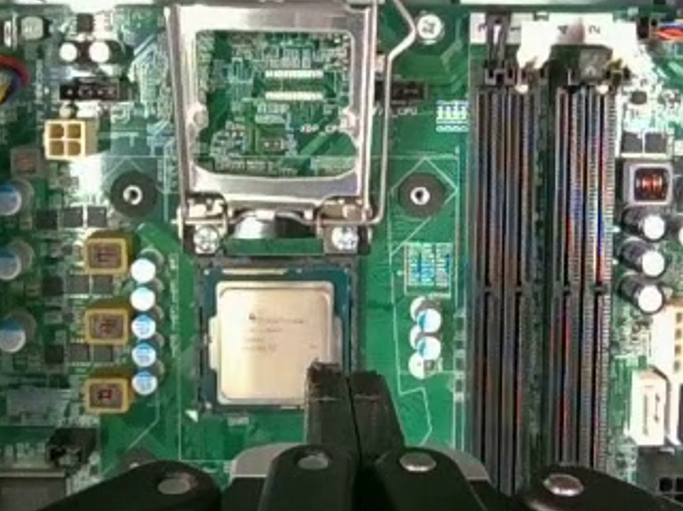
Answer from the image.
the cpu width	3 cm.
